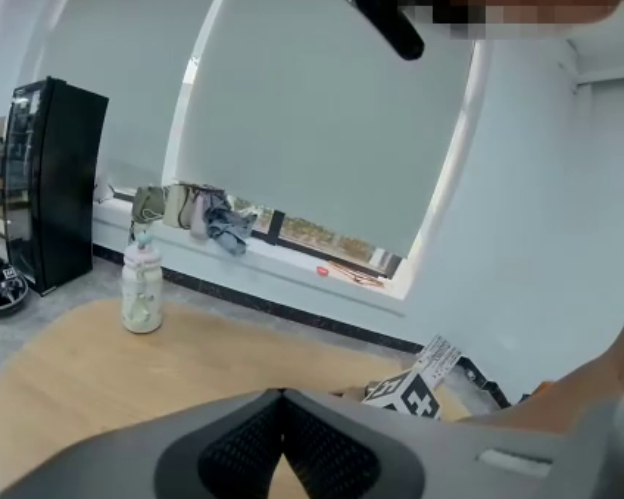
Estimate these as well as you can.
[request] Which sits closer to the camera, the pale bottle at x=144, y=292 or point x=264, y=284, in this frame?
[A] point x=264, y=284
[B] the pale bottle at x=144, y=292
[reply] B
